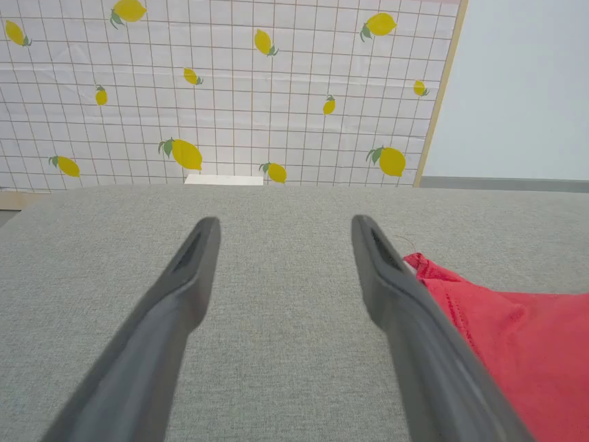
What depth does the camera see the white wall at (576,71) at (cm)?
=> 107.2 cm
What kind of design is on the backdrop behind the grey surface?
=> It has a grid of thin lines with yellow lemons and green leaves scattered over a white background.
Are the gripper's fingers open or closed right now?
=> They are open.
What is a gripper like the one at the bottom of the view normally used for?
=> It is normally used for grasping and holding objects.
